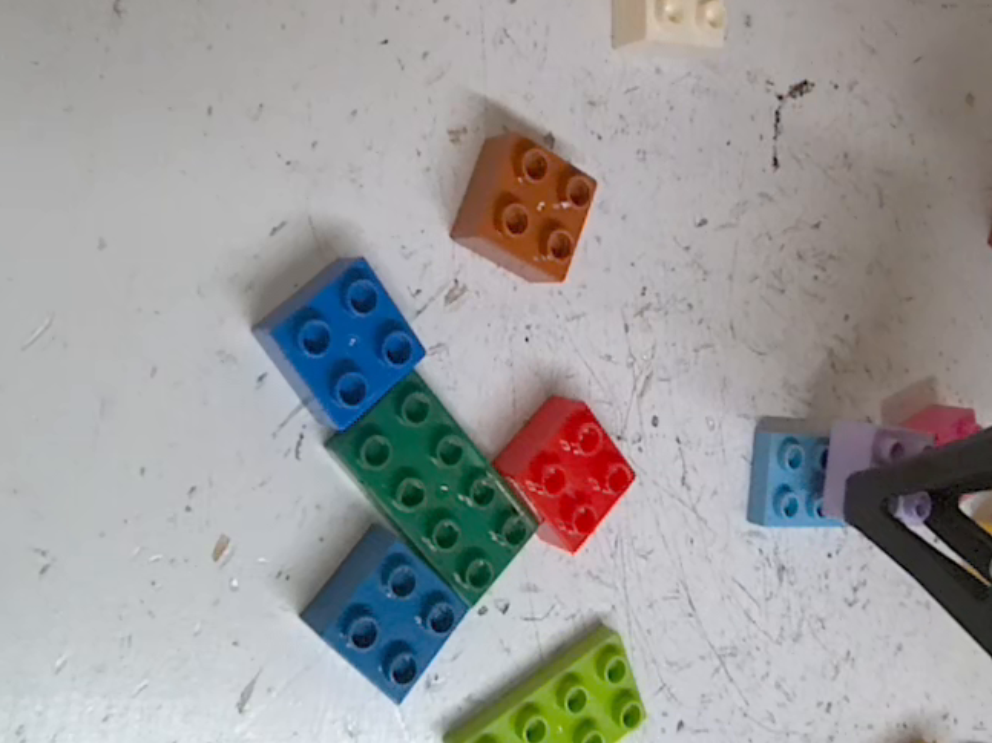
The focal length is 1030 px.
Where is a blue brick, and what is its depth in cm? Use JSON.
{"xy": [339, 337], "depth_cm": 26.7}
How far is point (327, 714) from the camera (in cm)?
29.0
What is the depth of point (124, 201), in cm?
25.7
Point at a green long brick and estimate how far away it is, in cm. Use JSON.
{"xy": [411, 458], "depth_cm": 28.9}
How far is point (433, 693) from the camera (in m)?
0.307
